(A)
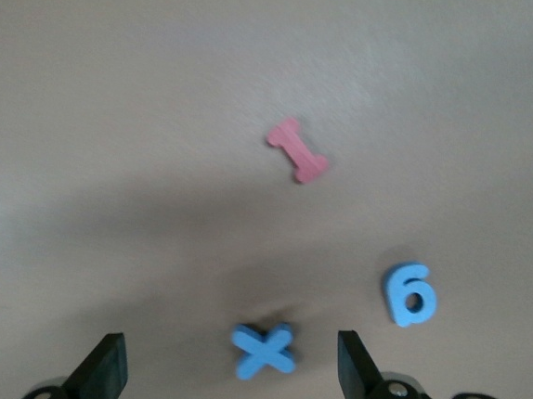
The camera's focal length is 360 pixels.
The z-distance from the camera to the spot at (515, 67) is 19cm.
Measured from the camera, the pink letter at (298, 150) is 18cm away.
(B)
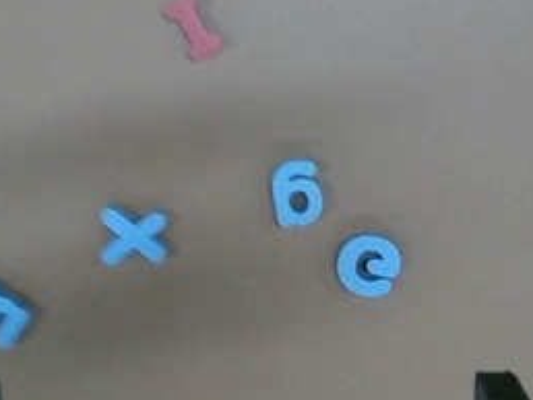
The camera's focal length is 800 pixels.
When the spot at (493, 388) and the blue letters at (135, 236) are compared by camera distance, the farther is the blue letters at (135, 236).
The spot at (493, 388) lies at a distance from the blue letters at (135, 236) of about 29cm.
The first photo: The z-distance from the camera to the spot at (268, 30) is 18cm.
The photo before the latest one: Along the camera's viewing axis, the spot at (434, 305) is 19cm out.
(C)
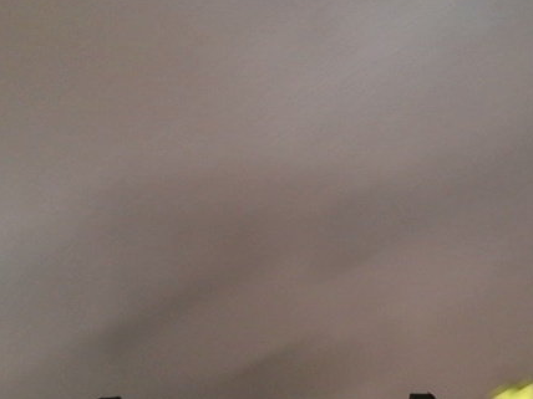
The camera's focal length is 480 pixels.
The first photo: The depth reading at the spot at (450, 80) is 19cm.
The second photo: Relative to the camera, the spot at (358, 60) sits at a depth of 40cm.
